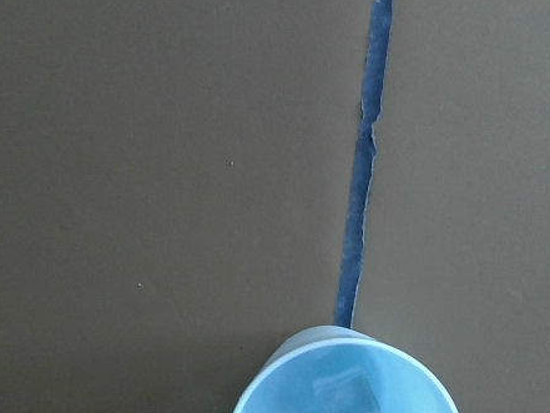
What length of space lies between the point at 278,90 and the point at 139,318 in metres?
0.123

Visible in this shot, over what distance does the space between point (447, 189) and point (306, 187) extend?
2.56 inches

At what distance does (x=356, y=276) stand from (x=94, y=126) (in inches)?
5.42

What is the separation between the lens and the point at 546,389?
0.855 ft

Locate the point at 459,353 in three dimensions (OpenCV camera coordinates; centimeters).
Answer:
(8.6, 6.8, 26.2)

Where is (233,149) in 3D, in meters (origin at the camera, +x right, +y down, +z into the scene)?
(-0.019, -0.026, 0.266)

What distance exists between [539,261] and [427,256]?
0.052m

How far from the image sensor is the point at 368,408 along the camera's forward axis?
25.6 cm

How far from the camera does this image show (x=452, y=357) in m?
0.262

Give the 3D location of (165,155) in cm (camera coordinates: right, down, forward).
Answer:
(-5.0, -2.3, 26.7)

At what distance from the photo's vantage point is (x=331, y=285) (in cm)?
26.4

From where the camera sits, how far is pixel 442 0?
0.873 ft

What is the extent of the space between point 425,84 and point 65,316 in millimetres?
196

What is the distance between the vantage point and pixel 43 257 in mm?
267

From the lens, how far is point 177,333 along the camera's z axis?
265mm

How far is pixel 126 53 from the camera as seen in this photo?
268mm

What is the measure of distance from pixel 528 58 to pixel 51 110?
21.8 centimetres

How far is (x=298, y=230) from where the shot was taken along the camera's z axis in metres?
0.265
